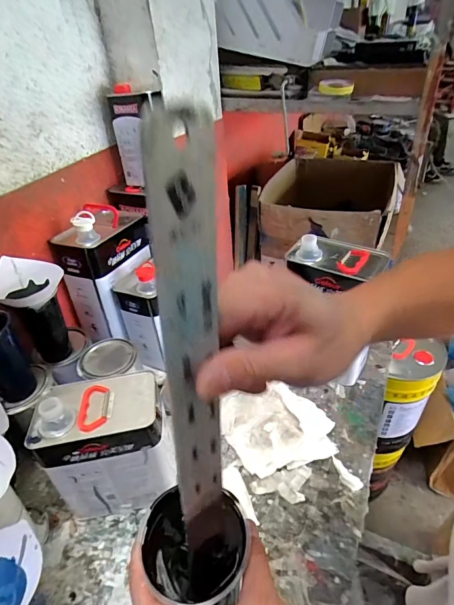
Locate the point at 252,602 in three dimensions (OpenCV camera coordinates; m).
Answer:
(0.017, 0.203, 0.257)

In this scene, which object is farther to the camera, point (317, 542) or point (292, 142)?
point (292, 142)

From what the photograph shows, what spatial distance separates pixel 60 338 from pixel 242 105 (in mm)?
719

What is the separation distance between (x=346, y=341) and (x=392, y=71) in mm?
894

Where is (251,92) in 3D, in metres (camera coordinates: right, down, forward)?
(0.063, -0.535, 0.965)

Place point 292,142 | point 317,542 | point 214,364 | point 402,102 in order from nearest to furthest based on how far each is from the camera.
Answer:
point 214,364, point 317,542, point 402,102, point 292,142

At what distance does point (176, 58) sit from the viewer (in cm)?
73.7

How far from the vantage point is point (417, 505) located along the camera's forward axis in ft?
4.36

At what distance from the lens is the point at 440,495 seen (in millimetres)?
1342

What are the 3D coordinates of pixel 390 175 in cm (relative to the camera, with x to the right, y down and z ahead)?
(60.3, -46.8, 139.2)

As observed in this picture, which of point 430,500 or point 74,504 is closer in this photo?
point 74,504

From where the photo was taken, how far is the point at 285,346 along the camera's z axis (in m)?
0.20

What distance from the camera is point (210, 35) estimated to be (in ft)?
2.67

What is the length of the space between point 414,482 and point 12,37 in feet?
5.47

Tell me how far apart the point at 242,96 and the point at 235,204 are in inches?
11.64

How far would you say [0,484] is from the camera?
1.584 feet

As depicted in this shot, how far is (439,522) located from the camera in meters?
1.28

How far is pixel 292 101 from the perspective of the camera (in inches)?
36.48

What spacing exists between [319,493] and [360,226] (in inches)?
28.35

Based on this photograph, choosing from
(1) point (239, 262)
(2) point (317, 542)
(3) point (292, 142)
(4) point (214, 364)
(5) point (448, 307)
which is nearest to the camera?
(4) point (214, 364)

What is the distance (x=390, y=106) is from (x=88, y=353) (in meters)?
0.86

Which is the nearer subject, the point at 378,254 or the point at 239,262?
the point at 378,254

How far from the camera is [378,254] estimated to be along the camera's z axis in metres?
0.68
